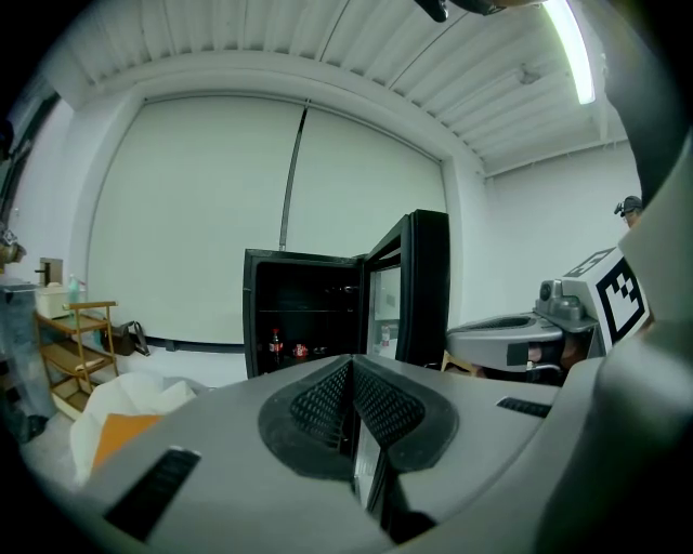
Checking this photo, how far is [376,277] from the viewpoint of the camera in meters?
0.502

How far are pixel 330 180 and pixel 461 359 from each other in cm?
140.3

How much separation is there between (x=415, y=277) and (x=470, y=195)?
95.58 inches

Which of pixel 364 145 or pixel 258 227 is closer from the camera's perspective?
pixel 258 227

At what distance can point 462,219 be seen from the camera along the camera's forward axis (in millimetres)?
1586

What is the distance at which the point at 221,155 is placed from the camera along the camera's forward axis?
843 mm

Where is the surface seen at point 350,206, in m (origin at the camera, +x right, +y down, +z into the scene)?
(0.018, -0.574, 1.270)

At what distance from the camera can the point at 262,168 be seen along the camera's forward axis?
3.222ft

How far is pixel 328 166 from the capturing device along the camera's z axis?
1.198 metres

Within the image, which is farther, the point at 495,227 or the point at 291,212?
the point at 495,227

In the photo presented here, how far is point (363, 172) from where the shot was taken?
131.6 cm

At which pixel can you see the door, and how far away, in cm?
(406,287), 14.2 cm

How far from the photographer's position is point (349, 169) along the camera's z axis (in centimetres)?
126.5

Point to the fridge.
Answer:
(303, 314)

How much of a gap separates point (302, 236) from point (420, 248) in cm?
111.0

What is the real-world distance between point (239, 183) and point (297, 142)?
0.582 meters

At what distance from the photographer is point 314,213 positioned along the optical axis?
3.829 feet

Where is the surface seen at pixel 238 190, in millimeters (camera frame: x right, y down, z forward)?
(-750, -587, 925)

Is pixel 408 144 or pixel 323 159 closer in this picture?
pixel 323 159
